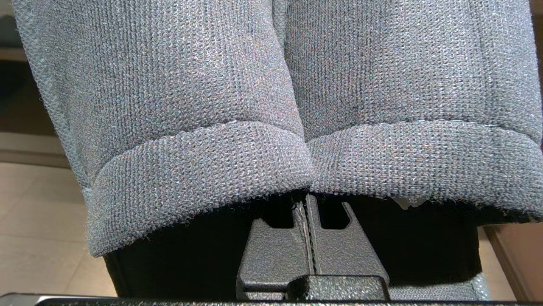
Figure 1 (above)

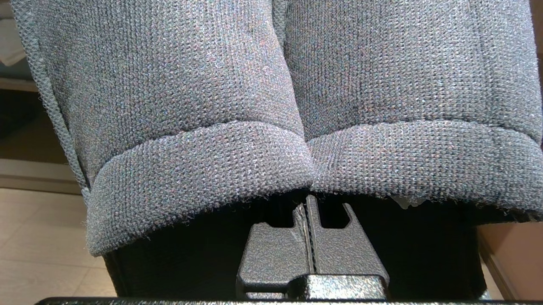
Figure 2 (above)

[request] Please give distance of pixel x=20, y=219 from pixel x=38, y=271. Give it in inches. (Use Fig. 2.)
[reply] Looks like 9.4 inches.
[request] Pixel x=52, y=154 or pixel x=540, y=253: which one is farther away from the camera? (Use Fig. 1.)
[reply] Pixel x=52, y=154, it's more distant.
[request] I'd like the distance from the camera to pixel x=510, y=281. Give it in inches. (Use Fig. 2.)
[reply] About 30.0 inches from the camera.
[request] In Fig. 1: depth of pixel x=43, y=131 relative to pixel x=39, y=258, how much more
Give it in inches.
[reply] About 8.1 inches.
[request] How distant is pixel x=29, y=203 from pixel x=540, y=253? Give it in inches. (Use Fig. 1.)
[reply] ~57.7 inches
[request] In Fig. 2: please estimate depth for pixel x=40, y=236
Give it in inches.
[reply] Pixel x=40, y=236 sits about 33.4 inches away.
